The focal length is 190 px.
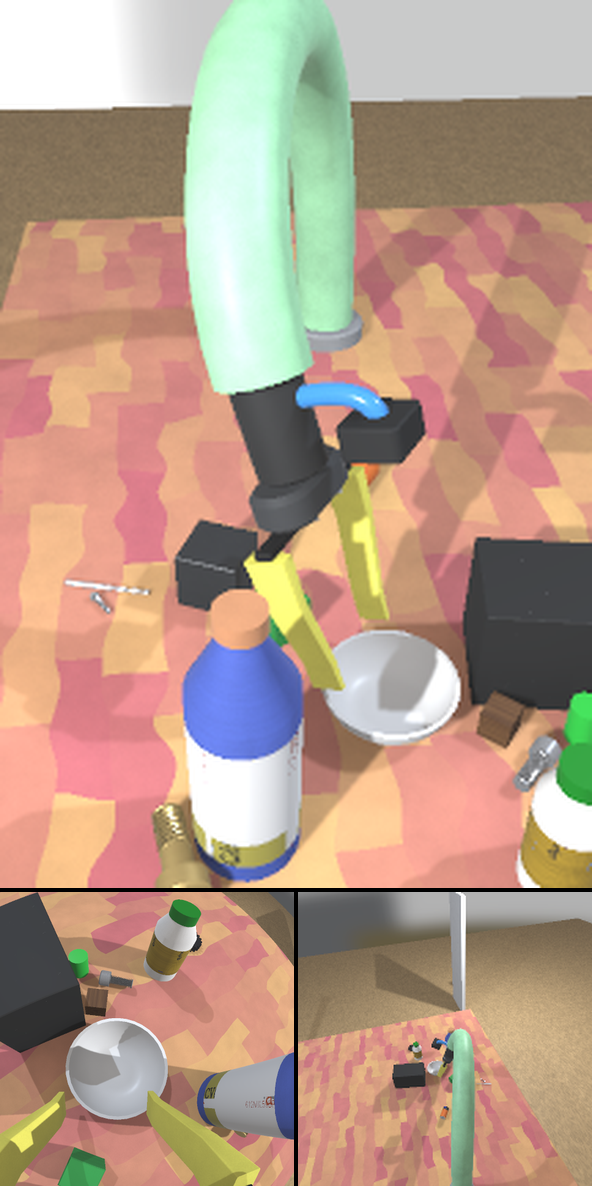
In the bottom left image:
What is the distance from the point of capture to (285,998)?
31.5cm

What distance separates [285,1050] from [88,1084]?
1.028 feet

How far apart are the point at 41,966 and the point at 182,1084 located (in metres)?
0.18

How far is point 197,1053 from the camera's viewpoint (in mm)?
230

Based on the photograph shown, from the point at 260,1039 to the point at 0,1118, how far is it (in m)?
0.36

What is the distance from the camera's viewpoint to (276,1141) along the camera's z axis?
0.23 meters

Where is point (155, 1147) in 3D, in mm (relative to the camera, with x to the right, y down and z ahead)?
(14, 117, 188)

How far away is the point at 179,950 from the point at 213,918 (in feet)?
0.76

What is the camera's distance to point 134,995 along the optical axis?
0.23 metres

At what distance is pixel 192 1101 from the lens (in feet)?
0.69

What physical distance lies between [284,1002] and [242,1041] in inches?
6.48

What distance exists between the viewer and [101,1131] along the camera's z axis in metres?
0.18

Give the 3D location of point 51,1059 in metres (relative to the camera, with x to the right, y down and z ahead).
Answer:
(-0.100, 0.022, 0.186)

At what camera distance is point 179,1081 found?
215 mm

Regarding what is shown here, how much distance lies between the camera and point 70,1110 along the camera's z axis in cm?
17.7

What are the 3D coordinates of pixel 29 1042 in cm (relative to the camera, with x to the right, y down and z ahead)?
(-11.6, 0.3, 16.7)

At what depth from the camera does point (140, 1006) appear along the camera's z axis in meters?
0.23

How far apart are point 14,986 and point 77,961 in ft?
0.31
